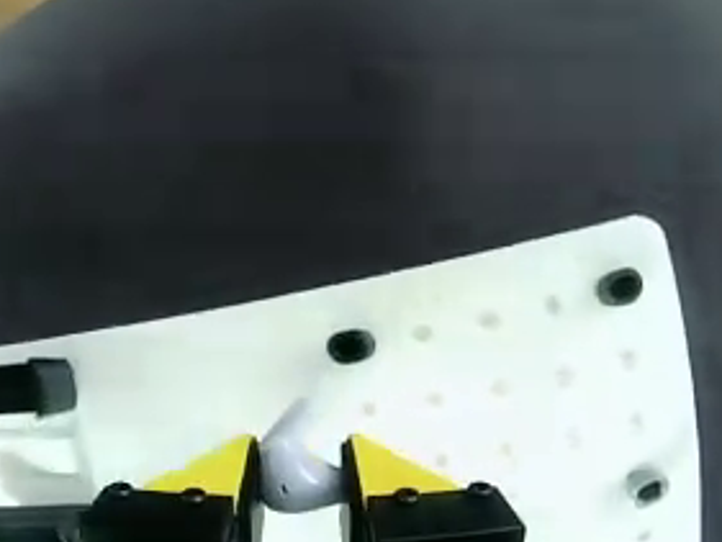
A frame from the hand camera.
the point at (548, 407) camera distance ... 15.2cm
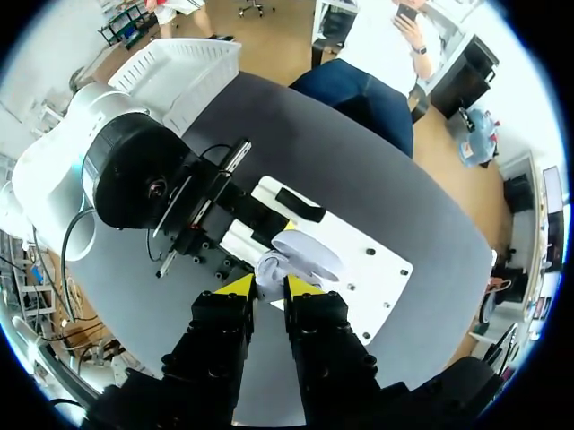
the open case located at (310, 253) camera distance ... 9.9cm
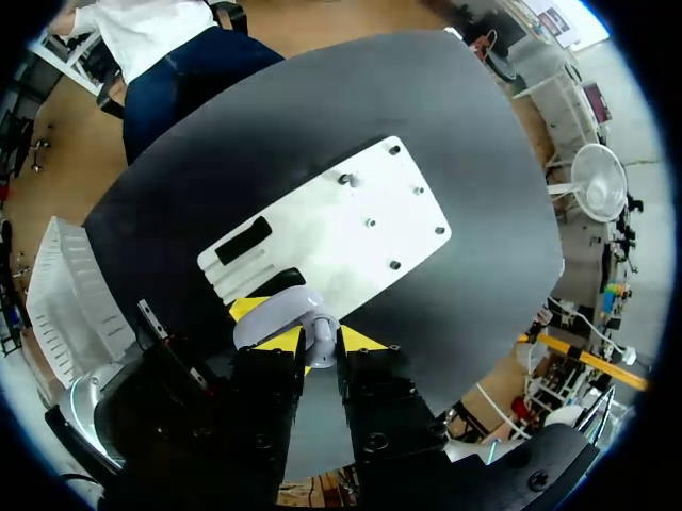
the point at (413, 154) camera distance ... 27.5cm
